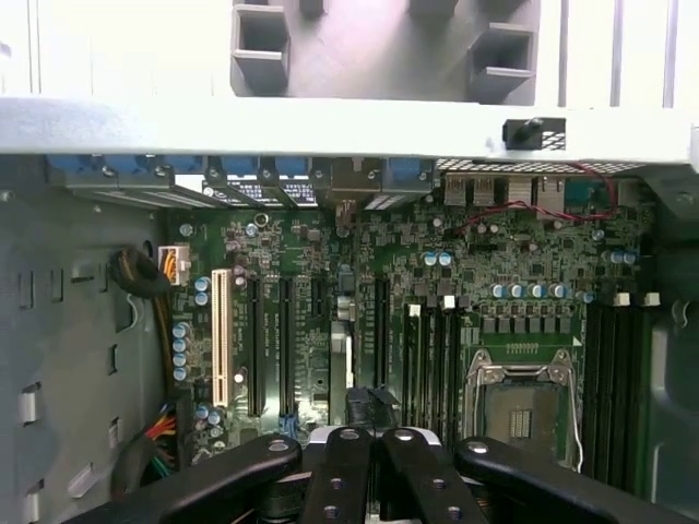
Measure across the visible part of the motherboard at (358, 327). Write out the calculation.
Physical size ≈ 27.2 cm
Edge pixels: (173, 325), (586, 331)
Size in pixels = √((586 - 173)² + (331 - 325)²) = 413 px
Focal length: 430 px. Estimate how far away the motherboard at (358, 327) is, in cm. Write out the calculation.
Depth = focal length × physical size / size in pixels = 430 × 27.2 / 413 = 28.3 cm
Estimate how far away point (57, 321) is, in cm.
17.4
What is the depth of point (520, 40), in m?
0.258
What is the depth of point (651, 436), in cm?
29.1
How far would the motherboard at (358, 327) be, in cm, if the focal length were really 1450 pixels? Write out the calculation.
Depth = focal length × physical size / size in pixels = 1450 × 27.2 / 413 = 95.5 cm
